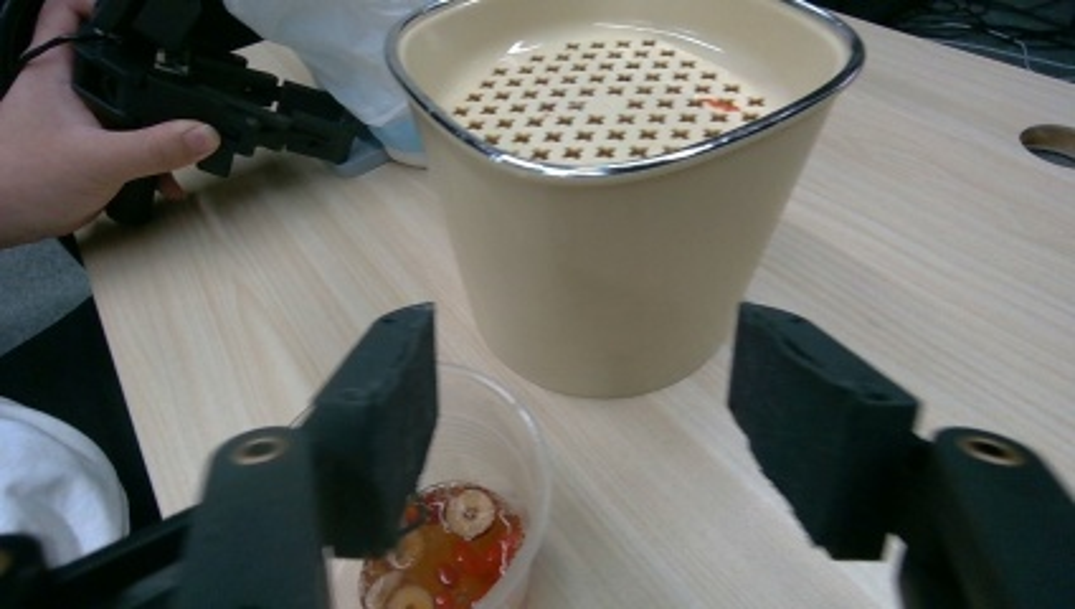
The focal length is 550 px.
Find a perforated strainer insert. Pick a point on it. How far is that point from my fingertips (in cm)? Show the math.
Where the fingertips would meet: at (580, 336), depth ≈ 11.2 cm
Perforated strainer insert: at (599, 100), depth ≈ 21.1 cm
Ahead = object depth - fingertip depth = 21.1 - 11.2 = 9.9 cm
Right of the fingertips ≈ 1.5 cm
Down from the fingertips ≈ -8.5 cm
Straight-line distance = sqrt(ahead^2 + right^2 + down^2) = sqrt(9.9^2 + 1.5^2 + (-8.5)^2) = 13.1 cm
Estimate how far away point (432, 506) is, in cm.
17.8
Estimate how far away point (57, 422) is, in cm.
29.5
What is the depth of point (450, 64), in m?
0.22
